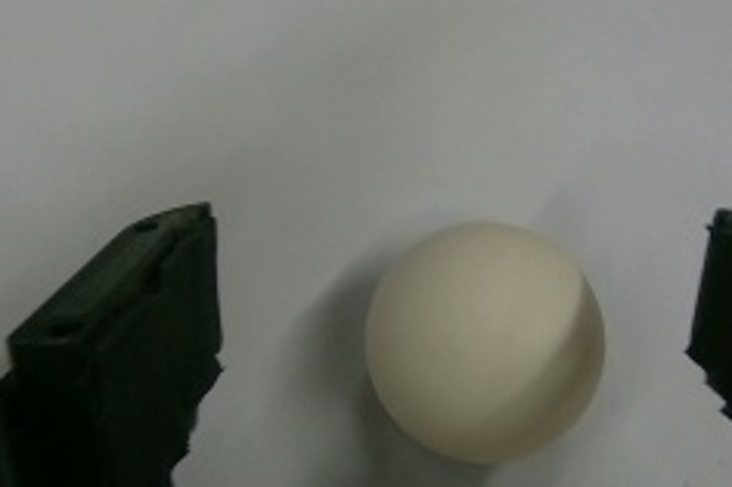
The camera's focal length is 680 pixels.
required jaw opening for the white ball seen at (485,339): 4 centimeters
